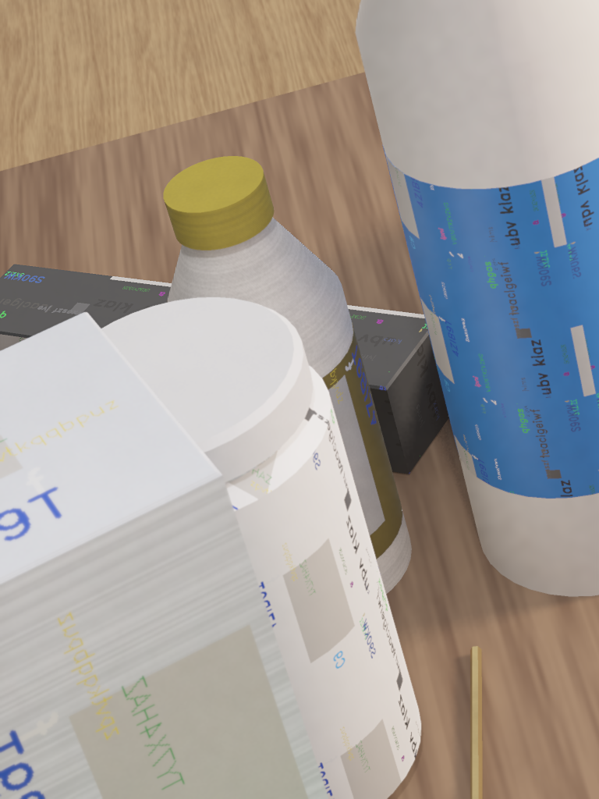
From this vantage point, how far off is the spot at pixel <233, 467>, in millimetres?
537 mm
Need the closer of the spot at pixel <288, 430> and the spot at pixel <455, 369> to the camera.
the spot at pixel <288, 430>
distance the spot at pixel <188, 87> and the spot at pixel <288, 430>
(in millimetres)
2391 mm
